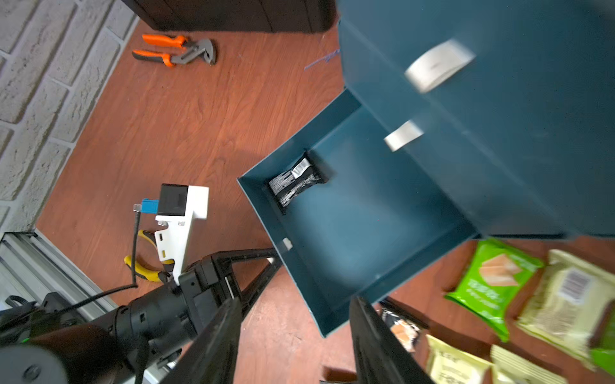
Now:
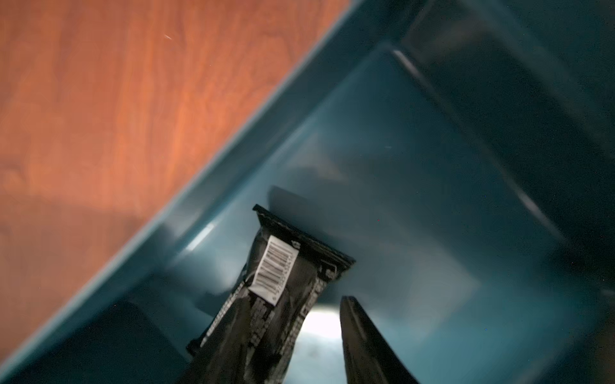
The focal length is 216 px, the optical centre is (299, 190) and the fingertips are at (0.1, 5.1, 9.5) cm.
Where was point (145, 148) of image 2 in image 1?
[275, 137]
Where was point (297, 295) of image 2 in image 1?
[305, 178]
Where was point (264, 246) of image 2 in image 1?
[301, 161]
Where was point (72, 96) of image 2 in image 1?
[255, 119]
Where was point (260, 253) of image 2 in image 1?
[299, 162]
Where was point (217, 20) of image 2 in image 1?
[308, 95]
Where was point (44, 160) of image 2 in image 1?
[242, 138]
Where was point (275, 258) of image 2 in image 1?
[302, 164]
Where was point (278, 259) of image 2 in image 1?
[303, 165]
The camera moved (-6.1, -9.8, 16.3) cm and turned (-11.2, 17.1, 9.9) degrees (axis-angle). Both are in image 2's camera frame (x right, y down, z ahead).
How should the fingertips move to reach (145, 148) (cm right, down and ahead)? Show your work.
Match in image 1: (275, 137)
Lens distortion: small, but non-square pixels can throw off triangulation
Estimated depth ≈ 12.1 cm
Right of the camera ≈ -8.7 cm
Down from the camera ≈ -2.2 cm
From the fingertips = (right, down, depth) - fingertips = (-8.7, -2.2, 12.1) - (0.1, 5.1, 9.5) = (-8.8, -7.3, 2.6) cm
Is that point where the fingertips would close? no
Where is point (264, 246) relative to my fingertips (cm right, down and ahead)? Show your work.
Match in image 1: (301, 161)
Lens distortion: small, but non-square pixels can throw off triangulation
Estimated depth ≈ 9.7 cm
Right of the camera = (x - centre x) × depth / focal length = (264 - 299) × 9.7 / 216 = -1.6 cm
Down from the camera = (y - centre y) × depth / focal length = (246 - 190) × 9.7 / 216 = 2.5 cm
From the fingertips = (right, down, depth) - fingertips = (-1.6, 2.5, 9.7) - (0.1, 5.1, 9.5) = (-1.7, -2.6, 0.2) cm
Is that point where the fingertips would close? no
